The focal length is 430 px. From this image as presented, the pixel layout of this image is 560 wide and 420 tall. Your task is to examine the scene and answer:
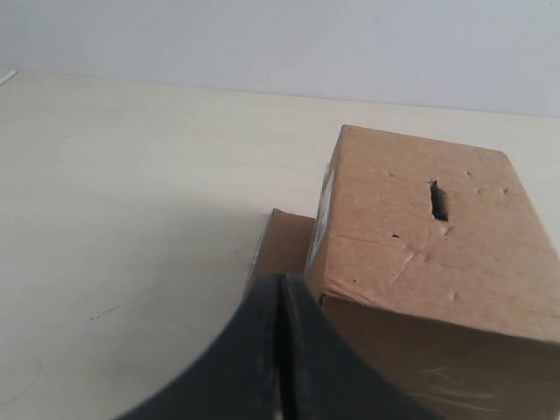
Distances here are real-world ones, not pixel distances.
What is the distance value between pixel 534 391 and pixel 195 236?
0.274m

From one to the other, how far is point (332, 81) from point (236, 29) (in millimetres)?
162

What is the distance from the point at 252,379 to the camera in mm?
69

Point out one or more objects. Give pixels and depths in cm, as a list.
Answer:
- box [420,237]: 25.0 cm

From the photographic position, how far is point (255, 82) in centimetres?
66.5

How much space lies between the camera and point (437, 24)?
0.612m

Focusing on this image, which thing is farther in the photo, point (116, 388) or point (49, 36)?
point (49, 36)

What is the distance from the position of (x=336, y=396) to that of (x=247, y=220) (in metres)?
0.354

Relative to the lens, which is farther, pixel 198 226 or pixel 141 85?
pixel 141 85

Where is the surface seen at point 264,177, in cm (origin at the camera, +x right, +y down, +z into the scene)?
(-1.6, -1.5, 48.0)

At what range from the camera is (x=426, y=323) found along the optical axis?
0.204 m

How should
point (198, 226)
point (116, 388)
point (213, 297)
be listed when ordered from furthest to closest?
1. point (198, 226)
2. point (213, 297)
3. point (116, 388)

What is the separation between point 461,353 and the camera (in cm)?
21.0

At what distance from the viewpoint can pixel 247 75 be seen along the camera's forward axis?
0.658 metres

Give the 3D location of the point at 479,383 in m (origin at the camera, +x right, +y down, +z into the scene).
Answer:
(0.101, 0.097, 0.218)

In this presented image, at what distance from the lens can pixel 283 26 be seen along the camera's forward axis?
612 mm

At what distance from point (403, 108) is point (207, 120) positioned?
308 millimetres

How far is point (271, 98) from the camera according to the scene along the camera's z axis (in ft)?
2.162
